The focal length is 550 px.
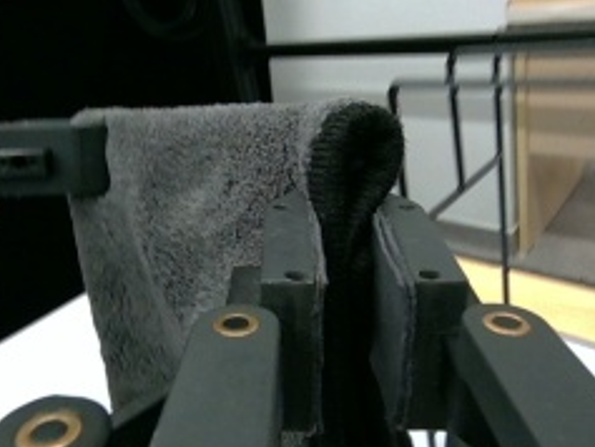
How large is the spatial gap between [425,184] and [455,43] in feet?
2.093

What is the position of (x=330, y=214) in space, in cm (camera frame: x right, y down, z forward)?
(0.6, -0.2, 9.4)

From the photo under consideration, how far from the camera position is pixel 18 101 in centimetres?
131.5

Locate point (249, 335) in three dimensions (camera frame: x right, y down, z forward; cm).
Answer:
(-0.6, 1.3, 6.4)

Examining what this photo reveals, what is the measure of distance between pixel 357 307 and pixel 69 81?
1.493m

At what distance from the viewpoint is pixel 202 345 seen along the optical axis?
63mm

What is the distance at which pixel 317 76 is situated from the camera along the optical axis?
5.754ft

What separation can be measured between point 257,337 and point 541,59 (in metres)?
1.487

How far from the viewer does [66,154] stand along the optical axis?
18.2 centimetres

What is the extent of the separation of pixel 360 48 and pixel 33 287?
1.075 meters

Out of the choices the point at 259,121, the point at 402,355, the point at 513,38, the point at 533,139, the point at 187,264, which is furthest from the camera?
the point at 533,139

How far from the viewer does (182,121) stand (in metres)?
0.153

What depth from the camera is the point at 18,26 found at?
1278mm

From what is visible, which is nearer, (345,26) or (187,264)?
(187,264)

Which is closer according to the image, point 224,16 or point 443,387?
point 443,387

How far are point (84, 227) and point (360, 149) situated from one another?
13.1cm

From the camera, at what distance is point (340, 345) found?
9.4 cm

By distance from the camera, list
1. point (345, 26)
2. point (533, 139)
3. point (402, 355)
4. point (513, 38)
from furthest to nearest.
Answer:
point (345, 26)
point (533, 139)
point (513, 38)
point (402, 355)

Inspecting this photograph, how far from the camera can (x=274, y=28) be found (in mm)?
1818

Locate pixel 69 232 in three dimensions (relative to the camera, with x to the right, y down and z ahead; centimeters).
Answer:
(-64.7, 2.4, 153.6)

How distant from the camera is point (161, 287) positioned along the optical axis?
159mm

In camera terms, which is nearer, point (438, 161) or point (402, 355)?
point (402, 355)
